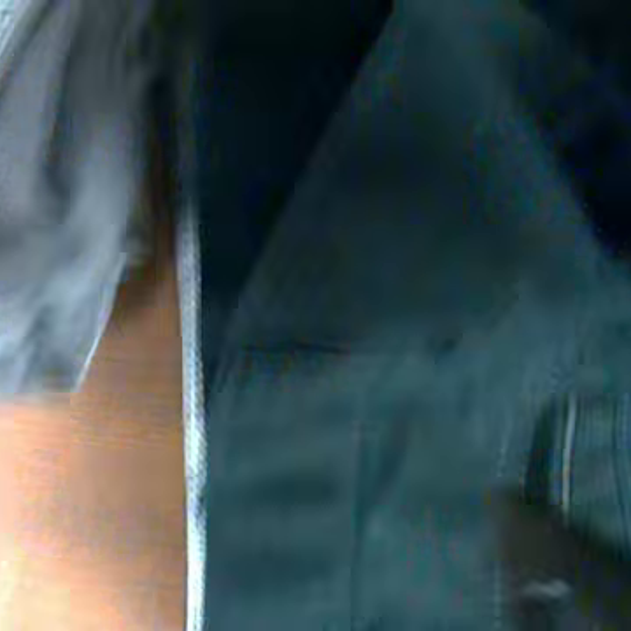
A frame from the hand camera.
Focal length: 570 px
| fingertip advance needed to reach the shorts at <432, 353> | 8 centimeters |
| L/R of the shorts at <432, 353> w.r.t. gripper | right |
